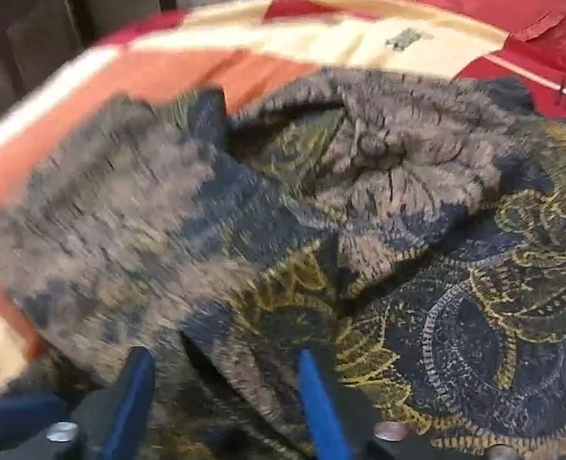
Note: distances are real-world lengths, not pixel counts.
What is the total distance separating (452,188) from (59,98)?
34.2 centimetres

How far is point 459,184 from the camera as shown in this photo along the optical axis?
17.2 centimetres

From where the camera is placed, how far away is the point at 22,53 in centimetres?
162.0

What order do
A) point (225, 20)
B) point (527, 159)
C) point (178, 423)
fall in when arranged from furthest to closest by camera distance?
point (225, 20) > point (527, 159) > point (178, 423)

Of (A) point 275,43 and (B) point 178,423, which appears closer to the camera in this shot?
(B) point 178,423

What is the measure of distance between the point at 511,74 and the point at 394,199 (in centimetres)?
20.0

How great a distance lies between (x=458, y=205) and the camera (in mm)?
166

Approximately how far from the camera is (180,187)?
0.177m

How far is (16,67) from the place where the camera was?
1091 millimetres

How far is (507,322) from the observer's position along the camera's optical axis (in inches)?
5.47

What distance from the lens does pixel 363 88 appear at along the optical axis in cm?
21.4

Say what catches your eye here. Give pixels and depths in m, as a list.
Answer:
- dark wooden cabinet (61, 17): 1.718 m
- garment (484, 274): 0.152 m

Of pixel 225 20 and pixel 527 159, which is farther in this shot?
pixel 225 20

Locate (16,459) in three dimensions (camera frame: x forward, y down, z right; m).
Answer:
(0.055, 0.045, -0.051)

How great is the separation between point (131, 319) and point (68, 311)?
0.033 metres

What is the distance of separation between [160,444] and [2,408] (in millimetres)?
68

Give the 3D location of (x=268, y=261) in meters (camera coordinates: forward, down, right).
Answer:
(0.148, 0.012, -0.006)

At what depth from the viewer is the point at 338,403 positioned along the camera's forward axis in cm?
8.7
